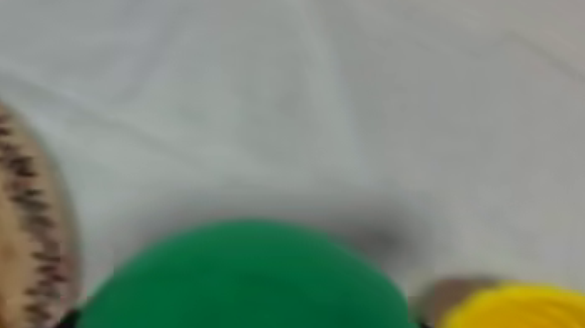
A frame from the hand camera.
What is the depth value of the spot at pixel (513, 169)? 424 mm
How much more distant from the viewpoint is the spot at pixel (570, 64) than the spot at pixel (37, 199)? 74 mm
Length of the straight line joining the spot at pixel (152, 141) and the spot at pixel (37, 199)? 82 mm
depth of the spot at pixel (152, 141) 408 mm
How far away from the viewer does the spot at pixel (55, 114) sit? 409 mm
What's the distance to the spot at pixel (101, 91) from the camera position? 417 mm
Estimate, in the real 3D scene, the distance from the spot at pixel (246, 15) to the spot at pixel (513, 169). 211 mm
